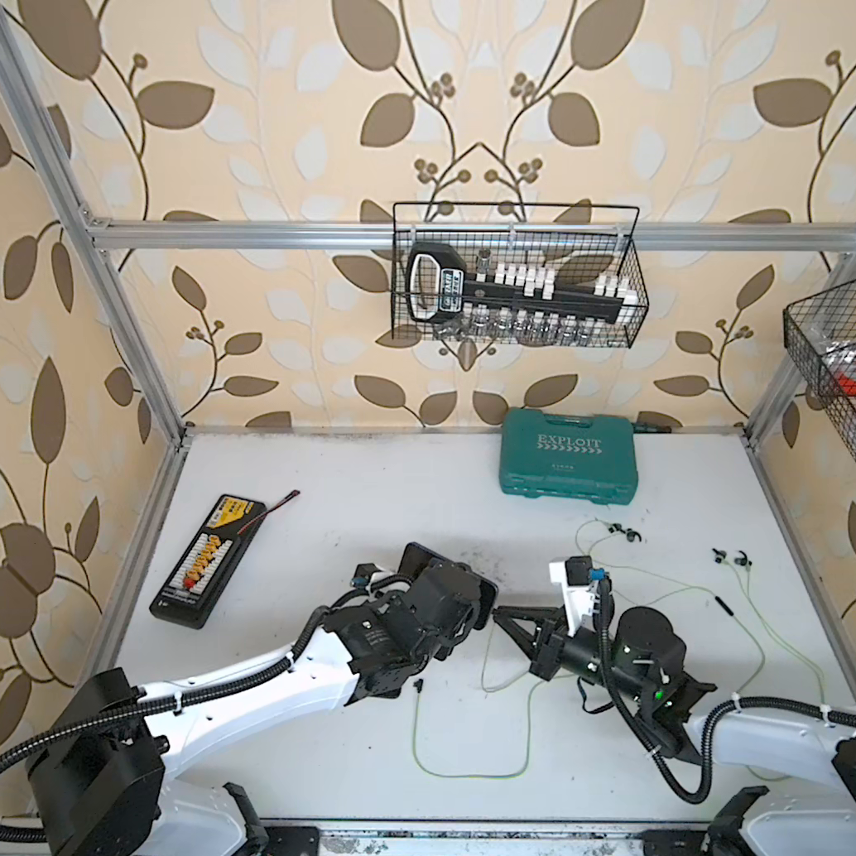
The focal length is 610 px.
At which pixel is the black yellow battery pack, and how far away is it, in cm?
(193, 590), 95.7 cm
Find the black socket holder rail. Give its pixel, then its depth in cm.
(501, 298), 84.8 cm
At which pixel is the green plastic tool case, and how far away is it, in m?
(595, 459), 1.127 m
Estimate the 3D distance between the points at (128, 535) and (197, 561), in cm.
22.6
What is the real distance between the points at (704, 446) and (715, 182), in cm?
50.1
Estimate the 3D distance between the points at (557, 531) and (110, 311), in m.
0.86
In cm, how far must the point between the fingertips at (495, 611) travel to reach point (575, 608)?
11.4
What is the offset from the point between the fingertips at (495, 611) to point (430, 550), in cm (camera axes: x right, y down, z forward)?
-8.6, -7.7, 3.7
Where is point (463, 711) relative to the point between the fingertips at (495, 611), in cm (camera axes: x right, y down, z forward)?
-3.8, 16.0, 7.8
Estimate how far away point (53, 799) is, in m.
0.44
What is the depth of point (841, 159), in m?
0.86
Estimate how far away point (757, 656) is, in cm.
93.0
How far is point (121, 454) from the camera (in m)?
1.09
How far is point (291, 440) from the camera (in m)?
1.23
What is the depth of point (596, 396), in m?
1.20
